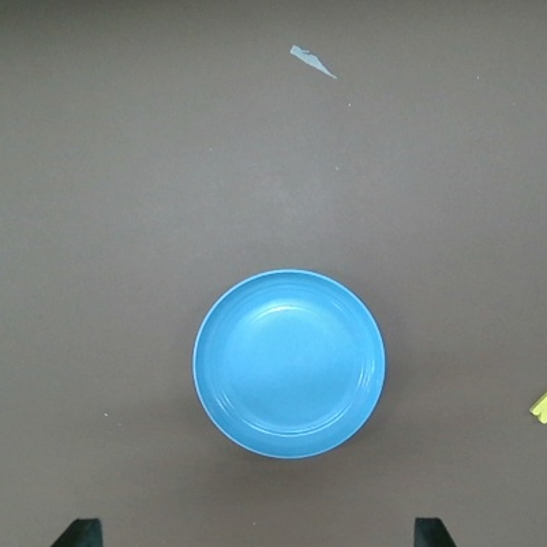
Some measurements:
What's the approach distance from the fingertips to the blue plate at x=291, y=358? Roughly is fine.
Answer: About 16 in, forward only.
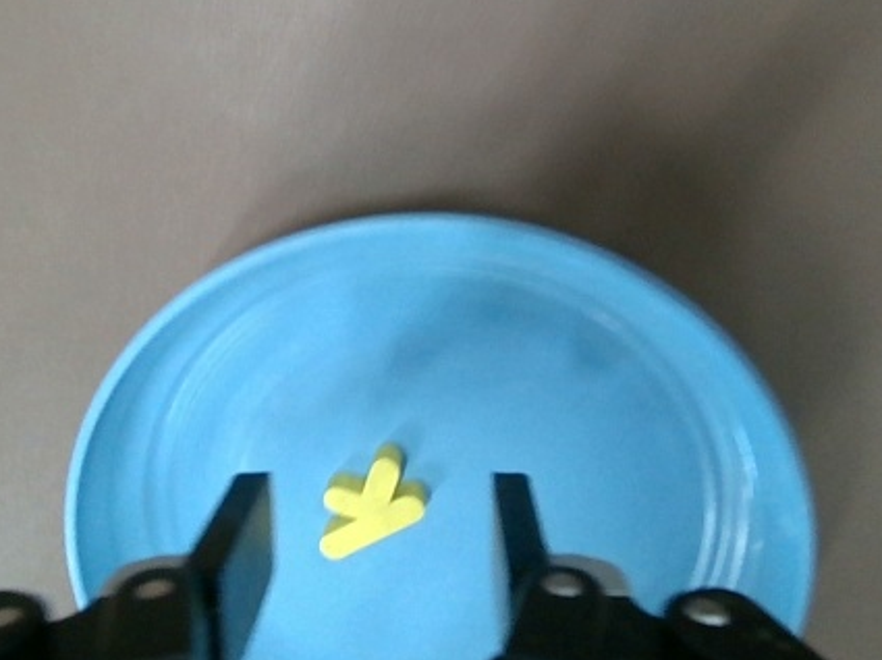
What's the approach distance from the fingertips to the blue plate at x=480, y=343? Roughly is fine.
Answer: About 2 in, forward only.
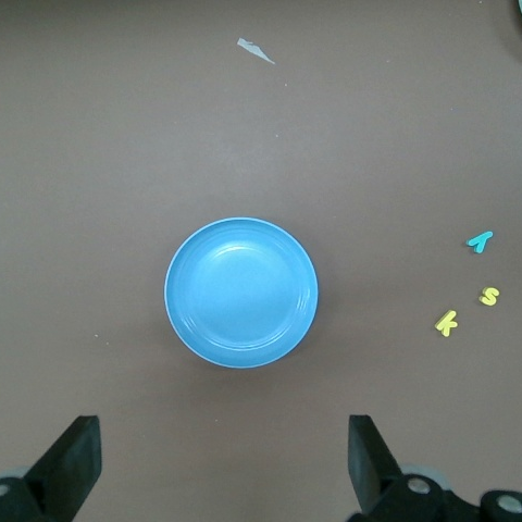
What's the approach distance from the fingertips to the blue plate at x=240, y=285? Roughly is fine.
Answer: About 16 in, forward only.
